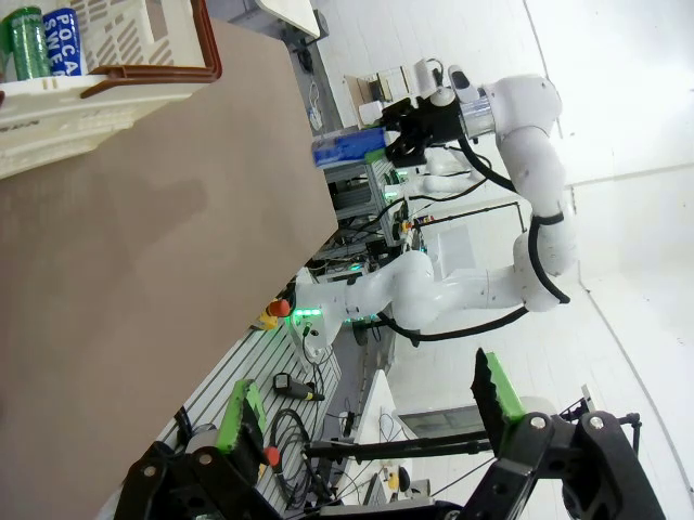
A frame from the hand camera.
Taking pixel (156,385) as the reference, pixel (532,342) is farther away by 316.7 cm.
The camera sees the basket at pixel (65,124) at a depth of 24.4 cm.
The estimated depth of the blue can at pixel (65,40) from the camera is 28.9 cm.
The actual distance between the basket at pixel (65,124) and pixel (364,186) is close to 284.2 cm.
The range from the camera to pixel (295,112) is 101.7 cm.
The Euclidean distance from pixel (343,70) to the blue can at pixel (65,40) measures 405.5 cm.
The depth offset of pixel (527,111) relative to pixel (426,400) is -299.1 cm.
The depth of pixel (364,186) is 302.0 cm.
